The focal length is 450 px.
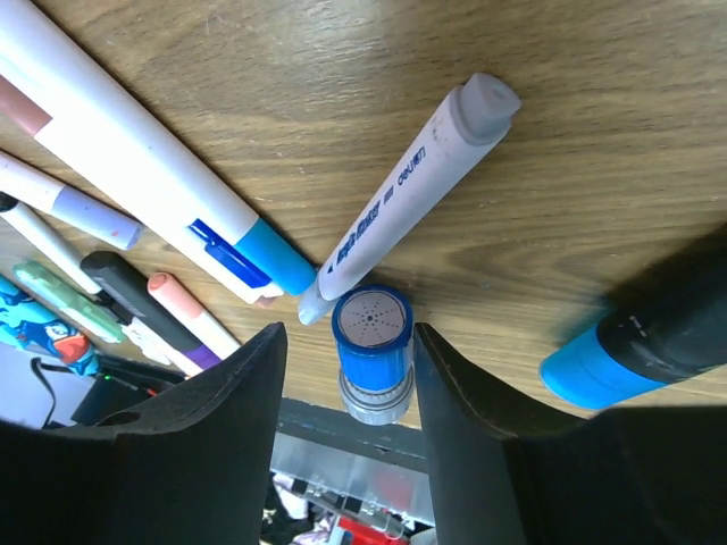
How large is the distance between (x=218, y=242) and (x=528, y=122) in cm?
10.4

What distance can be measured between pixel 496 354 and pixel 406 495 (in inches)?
17.11

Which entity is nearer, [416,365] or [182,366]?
[416,365]

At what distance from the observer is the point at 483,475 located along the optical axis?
6.1 centimetres

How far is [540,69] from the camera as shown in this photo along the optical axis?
7.7 centimetres

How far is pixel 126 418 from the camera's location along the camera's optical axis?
0.075 m

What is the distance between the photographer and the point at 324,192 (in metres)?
0.124

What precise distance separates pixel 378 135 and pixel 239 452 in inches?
3.01

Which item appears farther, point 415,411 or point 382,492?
point 382,492

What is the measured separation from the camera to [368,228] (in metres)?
0.119

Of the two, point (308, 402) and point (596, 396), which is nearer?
point (596, 396)

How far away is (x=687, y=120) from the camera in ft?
0.250

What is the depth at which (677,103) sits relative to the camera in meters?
0.074

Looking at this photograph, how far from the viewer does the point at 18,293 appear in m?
0.339

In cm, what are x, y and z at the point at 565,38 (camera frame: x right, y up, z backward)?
(3.2, 3.9, -7.2)

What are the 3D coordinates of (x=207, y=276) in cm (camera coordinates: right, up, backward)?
(-7.2, -0.1, -20.1)

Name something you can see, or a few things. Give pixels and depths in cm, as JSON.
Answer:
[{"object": "blue-capped marker", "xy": [370, 324], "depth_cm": 14.0}]

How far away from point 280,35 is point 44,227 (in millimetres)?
182
